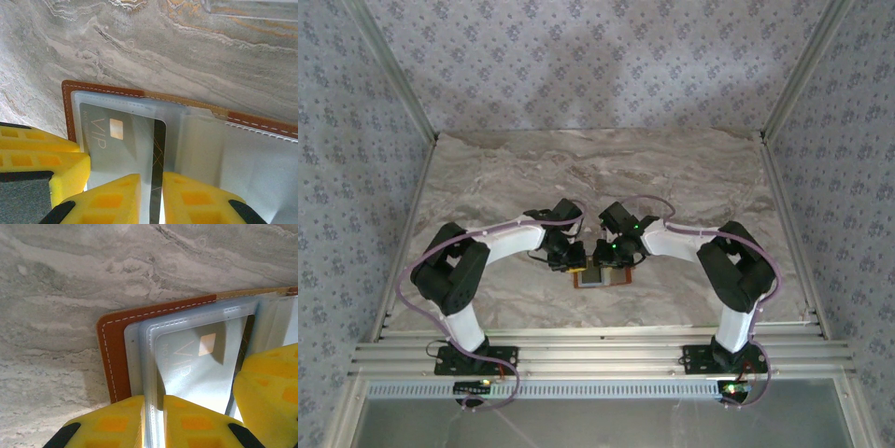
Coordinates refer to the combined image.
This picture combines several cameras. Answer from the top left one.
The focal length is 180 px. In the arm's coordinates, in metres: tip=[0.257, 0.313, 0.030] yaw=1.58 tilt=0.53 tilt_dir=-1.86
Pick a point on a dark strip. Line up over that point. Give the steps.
Dark strip: pixel (158, 149)
Where the gripper would land: (155, 176)
Offset right in the image ≈ 0.001 m
Offset up in the image ≈ 0.017 m
Image right, in the arm's axes = (cos(yaw), sin(yaw)) = (cos(1.58), sin(1.58)) = (-0.009, 1.000)
Image up, in the arm's axes = (-sin(yaw), cos(yaw)) = (-1.000, -0.009)
Move = offset right * image right + offset up * image up = 0.001 * (-0.009, 1.000) + 0.017 * (-1.000, -0.009) = (-0.017, 0.001) m
New position = tip + move = (0.257, 0.313) + (-0.017, 0.001) = (0.240, 0.314) m
Length of the move = sqrt((-0.017)^2 + 0.001^2) = 0.017 m
Lined up before the move (within 0.02 m)? 0.017 < 0.02, so yes
